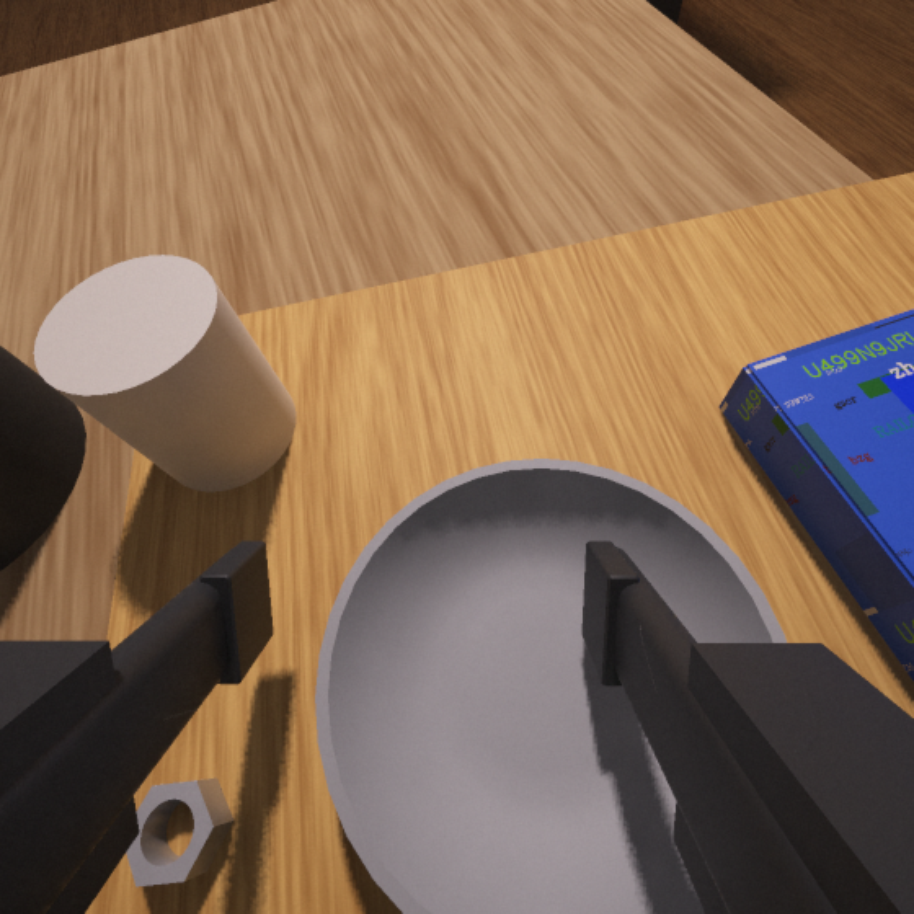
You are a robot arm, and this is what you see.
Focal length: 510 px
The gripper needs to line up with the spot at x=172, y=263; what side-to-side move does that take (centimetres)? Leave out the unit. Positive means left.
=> +7.4
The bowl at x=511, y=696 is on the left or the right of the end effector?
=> right
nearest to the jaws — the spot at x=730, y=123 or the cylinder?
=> cylinder
